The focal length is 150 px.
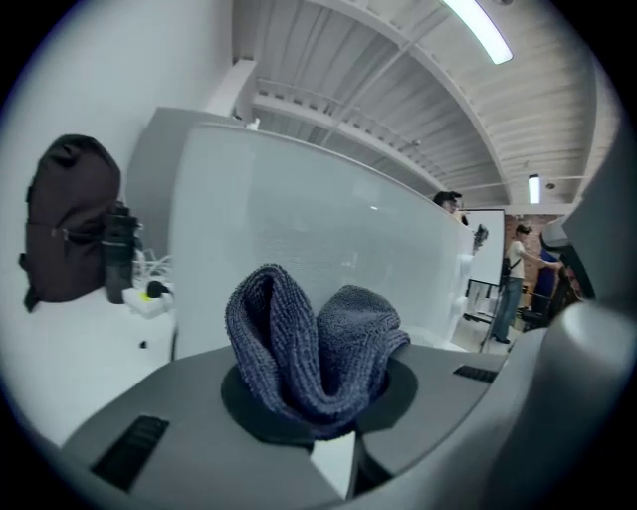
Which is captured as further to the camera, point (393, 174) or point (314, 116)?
point (393, 174)

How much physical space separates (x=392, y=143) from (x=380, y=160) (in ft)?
2.050

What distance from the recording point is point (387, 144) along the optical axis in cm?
221.0

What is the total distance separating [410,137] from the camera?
188.5 cm

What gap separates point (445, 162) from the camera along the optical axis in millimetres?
2149

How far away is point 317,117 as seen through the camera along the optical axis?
5.743ft

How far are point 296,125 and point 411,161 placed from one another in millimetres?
2314

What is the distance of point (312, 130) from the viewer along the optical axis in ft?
7.341

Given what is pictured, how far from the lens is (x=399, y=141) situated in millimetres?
2063

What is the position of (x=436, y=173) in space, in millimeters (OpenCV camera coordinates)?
(2693, -1781, 2617)

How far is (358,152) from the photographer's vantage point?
2675mm

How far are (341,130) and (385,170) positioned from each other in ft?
5.717

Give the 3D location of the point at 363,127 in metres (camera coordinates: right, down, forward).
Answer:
(0.757, -2.025, 1.937)

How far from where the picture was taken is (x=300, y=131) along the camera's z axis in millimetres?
2294

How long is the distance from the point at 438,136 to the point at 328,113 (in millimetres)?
1769

